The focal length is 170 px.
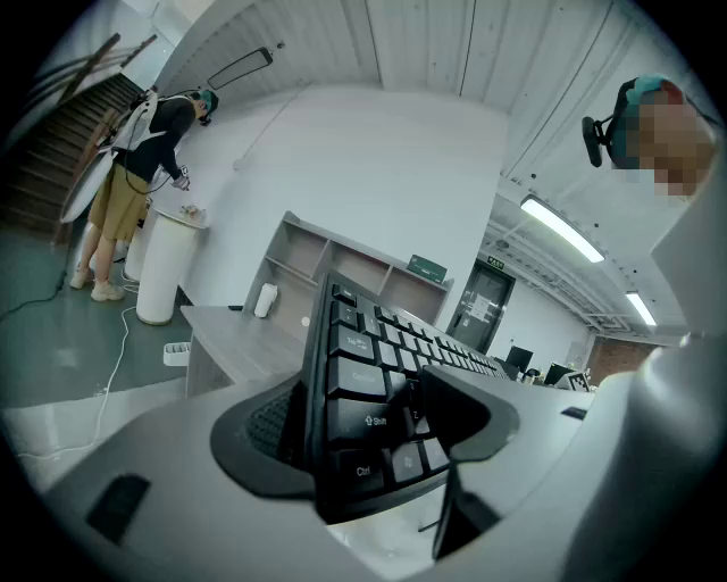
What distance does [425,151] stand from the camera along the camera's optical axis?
0.67 m

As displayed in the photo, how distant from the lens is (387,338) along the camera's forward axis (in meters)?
0.12

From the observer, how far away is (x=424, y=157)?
673mm

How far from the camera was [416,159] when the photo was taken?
26.79 inches

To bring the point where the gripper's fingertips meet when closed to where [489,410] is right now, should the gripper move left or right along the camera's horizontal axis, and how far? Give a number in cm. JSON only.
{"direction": "right", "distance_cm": 4.3}

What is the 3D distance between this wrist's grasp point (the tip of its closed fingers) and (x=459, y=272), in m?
0.62

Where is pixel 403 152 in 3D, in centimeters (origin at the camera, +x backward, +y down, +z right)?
(-69.8, -66.3, 18.9)

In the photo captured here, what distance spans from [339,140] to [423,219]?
702 mm

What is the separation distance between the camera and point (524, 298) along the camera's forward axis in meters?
1.54

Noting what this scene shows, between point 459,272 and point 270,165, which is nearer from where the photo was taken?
point 459,272

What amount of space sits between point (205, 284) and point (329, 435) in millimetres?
1360

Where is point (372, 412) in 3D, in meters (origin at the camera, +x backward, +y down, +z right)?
(-0.078, 0.064, 0.004)

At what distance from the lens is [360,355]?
0.335 feet

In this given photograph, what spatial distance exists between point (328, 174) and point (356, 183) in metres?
0.17

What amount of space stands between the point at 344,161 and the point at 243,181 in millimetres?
756

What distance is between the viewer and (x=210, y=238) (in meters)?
0.93

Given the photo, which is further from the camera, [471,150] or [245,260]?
[245,260]

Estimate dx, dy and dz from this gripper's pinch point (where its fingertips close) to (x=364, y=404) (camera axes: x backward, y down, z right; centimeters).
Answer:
(3.1, 0.6, -0.8)

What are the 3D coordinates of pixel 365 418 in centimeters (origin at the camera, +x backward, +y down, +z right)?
(-7.3, 6.4, 0.0)

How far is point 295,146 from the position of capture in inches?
34.05

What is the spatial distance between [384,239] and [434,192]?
304 mm

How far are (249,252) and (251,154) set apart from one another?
86.5 cm

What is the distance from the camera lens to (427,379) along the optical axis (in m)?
0.09

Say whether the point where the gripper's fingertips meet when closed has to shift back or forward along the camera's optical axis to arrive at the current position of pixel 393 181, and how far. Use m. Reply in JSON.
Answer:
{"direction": "forward", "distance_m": 0.584}

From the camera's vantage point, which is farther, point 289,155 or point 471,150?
point 289,155
